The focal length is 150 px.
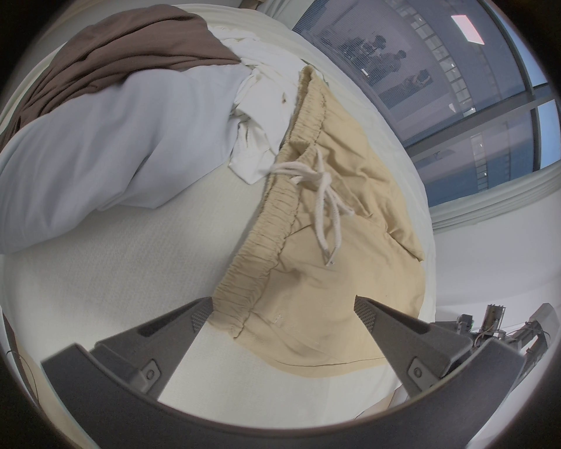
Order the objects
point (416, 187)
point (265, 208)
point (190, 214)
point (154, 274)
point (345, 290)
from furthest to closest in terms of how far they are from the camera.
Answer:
point (416, 187) → point (345, 290) → point (265, 208) → point (190, 214) → point (154, 274)

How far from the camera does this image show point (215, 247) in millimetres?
107

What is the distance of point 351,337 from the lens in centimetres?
15.0

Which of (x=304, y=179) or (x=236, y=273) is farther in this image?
(x=304, y=179)

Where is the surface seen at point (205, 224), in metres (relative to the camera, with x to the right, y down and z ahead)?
(-0.057, 0.000, 0.108)

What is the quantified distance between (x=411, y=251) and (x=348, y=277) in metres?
0.197

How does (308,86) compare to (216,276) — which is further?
(308,86)

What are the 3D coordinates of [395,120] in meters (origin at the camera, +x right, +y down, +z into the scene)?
(0.847, -0.765, 0.792)

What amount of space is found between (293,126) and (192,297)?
18.5 cm

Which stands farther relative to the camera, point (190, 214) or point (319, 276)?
point (319, 276)

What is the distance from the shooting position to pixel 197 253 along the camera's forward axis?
0.325ft

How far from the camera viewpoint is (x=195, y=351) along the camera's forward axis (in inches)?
3.00

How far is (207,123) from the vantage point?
106 millimetres

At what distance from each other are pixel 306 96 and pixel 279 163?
98mm

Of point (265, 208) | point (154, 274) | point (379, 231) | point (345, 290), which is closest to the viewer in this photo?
point (154, 274)

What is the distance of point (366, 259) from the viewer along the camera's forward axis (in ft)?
0.619

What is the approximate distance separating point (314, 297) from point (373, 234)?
0.140 m

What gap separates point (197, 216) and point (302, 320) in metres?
0.128

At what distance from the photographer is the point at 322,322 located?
0.133 m

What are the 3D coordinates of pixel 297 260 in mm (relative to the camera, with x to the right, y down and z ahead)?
(15, 32, 133)

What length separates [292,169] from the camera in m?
0.140

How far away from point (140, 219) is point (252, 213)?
0.290 ft

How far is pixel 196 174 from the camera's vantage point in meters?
0.106
